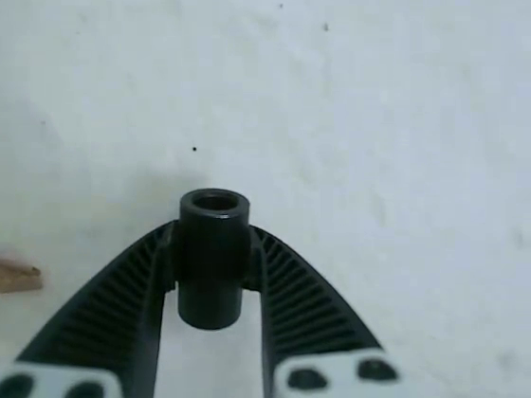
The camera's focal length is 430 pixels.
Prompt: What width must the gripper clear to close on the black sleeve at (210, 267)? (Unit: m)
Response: around 0.022 m

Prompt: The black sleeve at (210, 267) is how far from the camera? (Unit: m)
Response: around 0.116 m

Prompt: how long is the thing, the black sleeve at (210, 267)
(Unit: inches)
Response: around 1.6 in

